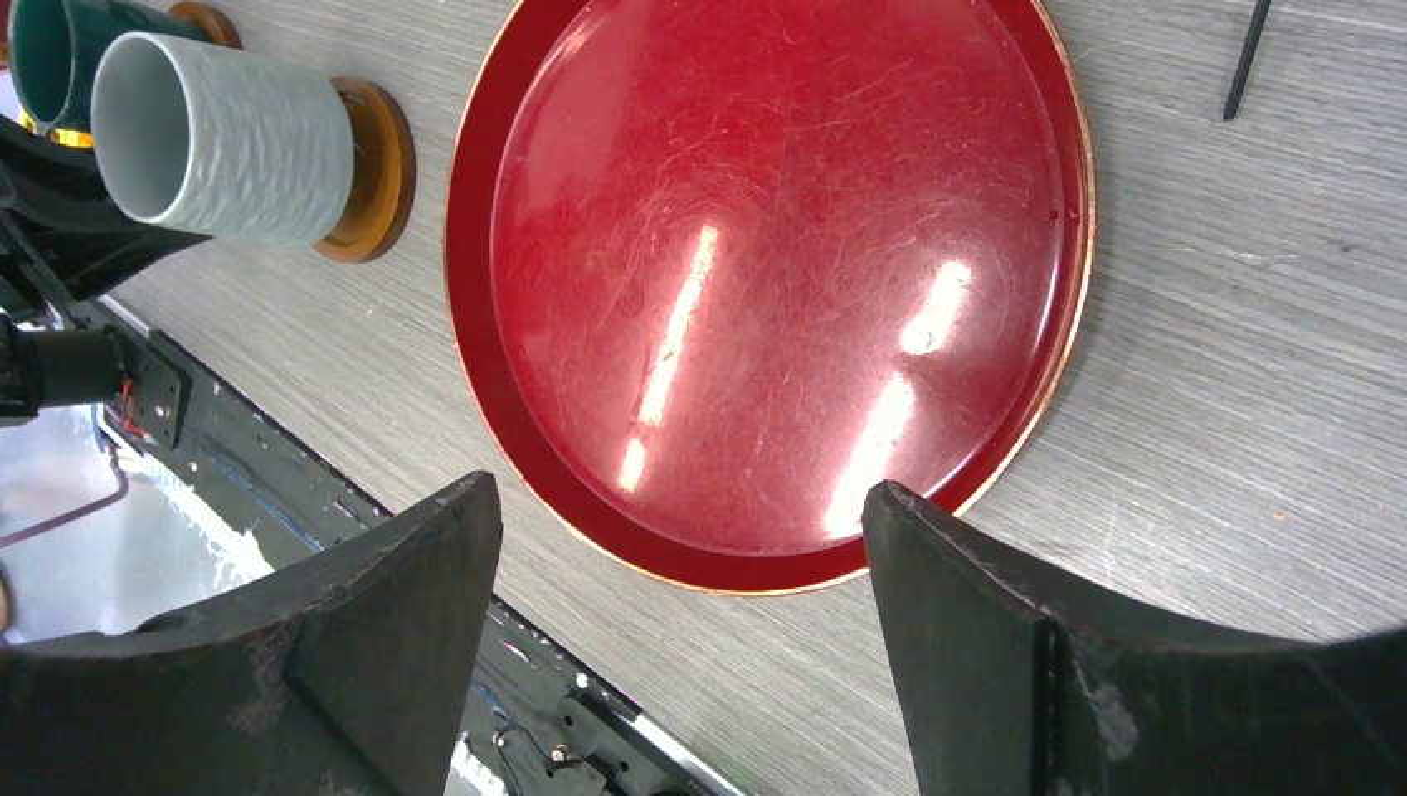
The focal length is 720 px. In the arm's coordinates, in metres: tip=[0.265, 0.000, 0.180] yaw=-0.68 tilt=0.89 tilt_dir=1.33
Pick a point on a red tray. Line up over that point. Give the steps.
Red tray: at (769, 216)
Spot straight below the gripper: (875, 416)
Gap right in the image ≈ -0.049 m
Gap up in the image ≈ 0.085 m
Image right, in the arm's axes = (cos(yaw), sin(yaw)) = (cos(-0.68), sin(-0.68)) = (0.778, -0.629)
Image up, in the arm's axes = (-sin(yaw), cos(yaw)) = (0.629, 0.778)
Move = gap right × image right + gap up × image up = -0.049 × (0.778, -0.629) + 0.085 × (0.629, 0.778) = (0.015, 0.097) m
New position = tip + move = (0.265, 0.000) + (0.015, 0.097) = (0.280, 0.097) m
Distance to move = √(0.015² + 0.097²) = 0.098 m
Lined up before moving (within 0.02 m)? 0.098 ≥ 0.02, so no
